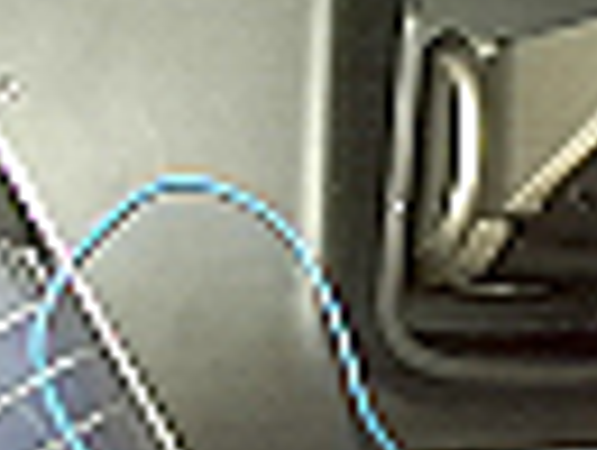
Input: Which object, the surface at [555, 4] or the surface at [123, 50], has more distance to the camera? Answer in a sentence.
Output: My answer is the surface at [555, 4].
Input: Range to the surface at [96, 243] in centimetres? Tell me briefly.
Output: Close to 38.7 centimeters.
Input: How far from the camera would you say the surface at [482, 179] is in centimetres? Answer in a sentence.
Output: It's roughly 35.2 centimeters from the lens.
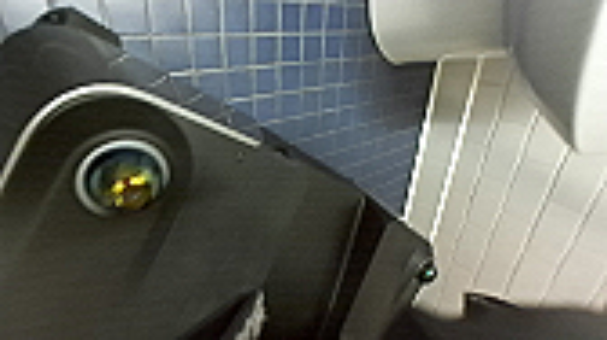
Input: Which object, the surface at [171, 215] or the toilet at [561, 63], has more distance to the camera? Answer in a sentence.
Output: My answer is the toilet at [561, 63].
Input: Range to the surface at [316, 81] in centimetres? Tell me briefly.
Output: Close to 64.0 centimeters.
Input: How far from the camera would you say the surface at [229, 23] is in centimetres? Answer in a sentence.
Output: It's roughly 49.9 centimeters from the lens.
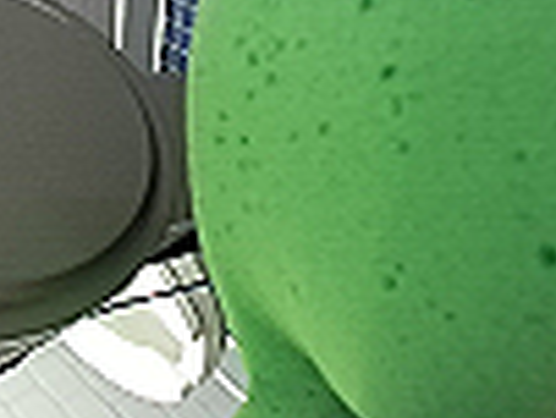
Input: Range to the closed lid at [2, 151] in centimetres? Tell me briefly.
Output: Close to 15.8 centimeters.
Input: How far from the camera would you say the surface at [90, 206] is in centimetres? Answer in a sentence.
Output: It's roughly 16.5 centimeters from the lens.
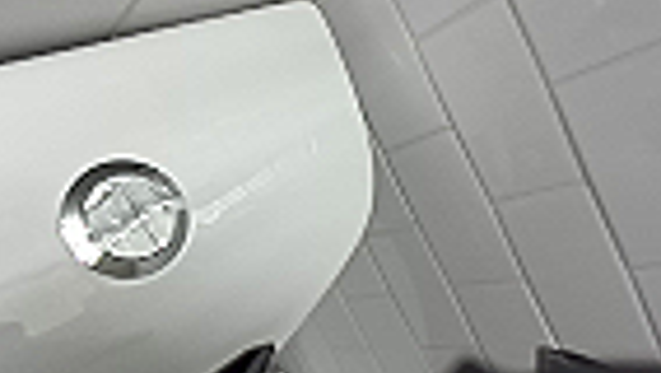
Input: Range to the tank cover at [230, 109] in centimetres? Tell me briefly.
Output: Close to 26.5 centimeters.
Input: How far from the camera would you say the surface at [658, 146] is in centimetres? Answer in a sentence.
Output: It's roughly 28.2 centimeters from the lens.
